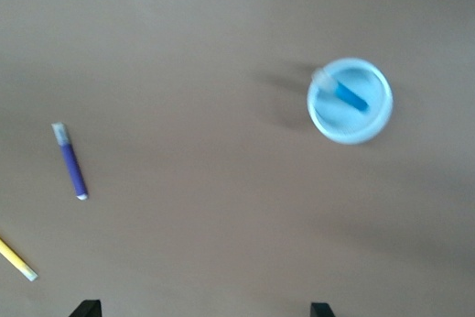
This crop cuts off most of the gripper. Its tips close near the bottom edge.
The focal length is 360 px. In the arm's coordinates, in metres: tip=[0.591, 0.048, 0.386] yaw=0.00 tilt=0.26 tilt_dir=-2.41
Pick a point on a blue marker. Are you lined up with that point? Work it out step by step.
Blue marker: at (323, 79)
Where the gripper would land: (274, 147)
Offset right in the image ≈ 0.061 m
Offset up in the image ≈ 0.100 m
Image right, in the arm's axes = (cos(yaw), sin(yaw)) = (cos(0.00), sin(0.00)) = (1.000, 0.000)
Image up, in the arm's axes = (-sin(yaw), cos(yaw)) = (0.000, 1.000)
Move = offset right * image right + offset up * image up = 0.061 * (1.000, 0.000) + 0.100 * (0.000, 1.000) = (0.061, 0.100) m
New position = tip + move = (0.591, 0.048) + (0.061, 0.100) = (0.652, 0.148) m
Distance to move = sqrt(0.061^2 + 0.100^2) = 0.117 m
Lined up (within 0.02 m)? 0.117 >= 0.02, so no
